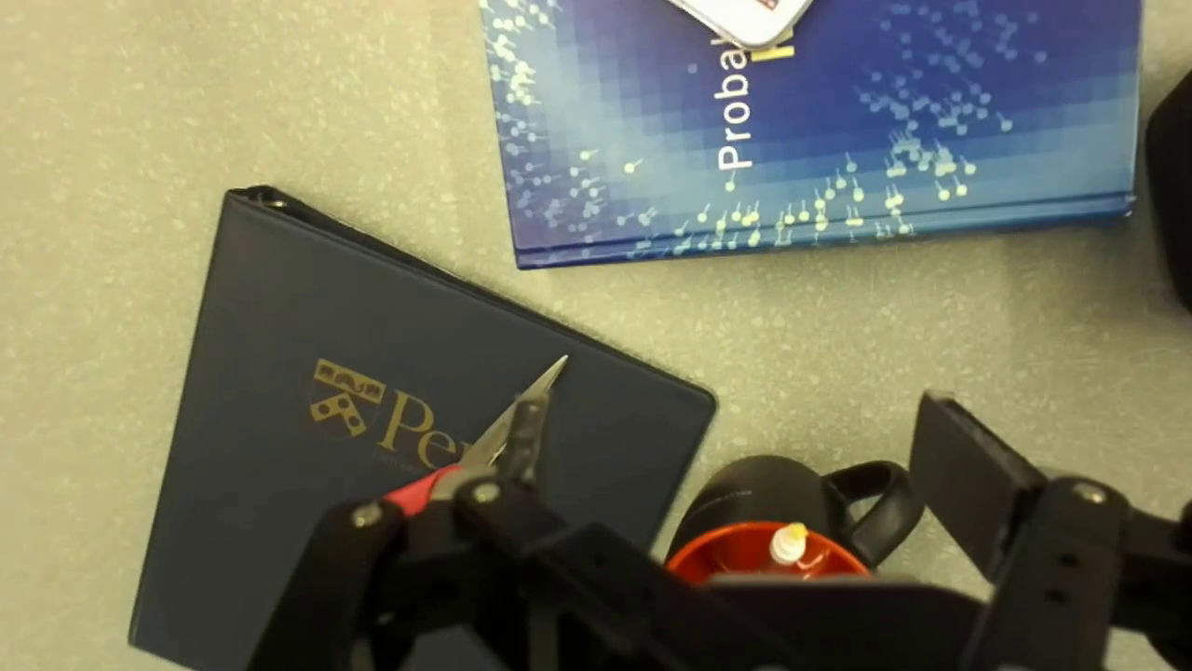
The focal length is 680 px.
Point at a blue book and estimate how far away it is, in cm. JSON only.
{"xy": [933, 115], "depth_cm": 25.0}
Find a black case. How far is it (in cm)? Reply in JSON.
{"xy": [361, 357], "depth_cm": 34.0}
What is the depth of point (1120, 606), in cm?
11.3
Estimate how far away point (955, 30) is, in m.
0.242
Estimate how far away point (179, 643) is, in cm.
40.8
